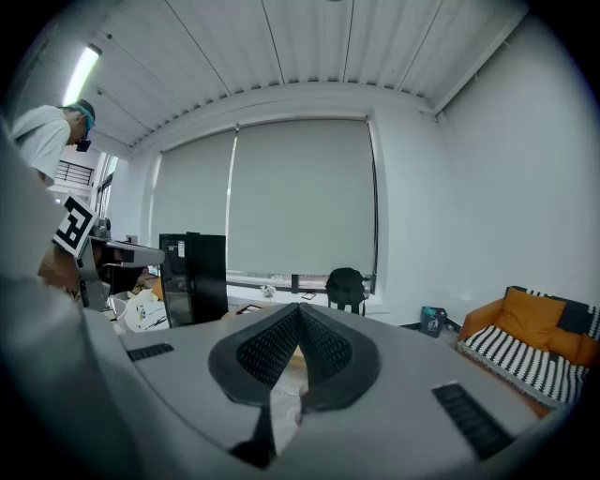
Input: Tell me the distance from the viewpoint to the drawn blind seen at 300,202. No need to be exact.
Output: 5 feet
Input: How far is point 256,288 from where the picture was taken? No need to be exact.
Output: 5 feet
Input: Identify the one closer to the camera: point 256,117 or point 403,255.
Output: Point 403,255
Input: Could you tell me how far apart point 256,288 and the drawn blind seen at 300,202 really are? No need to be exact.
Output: 4 feet
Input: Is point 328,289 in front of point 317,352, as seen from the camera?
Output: No
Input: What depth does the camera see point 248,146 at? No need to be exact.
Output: 5 feet
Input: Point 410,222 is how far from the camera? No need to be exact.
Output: 4 feet
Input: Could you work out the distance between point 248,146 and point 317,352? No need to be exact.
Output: 7 feet
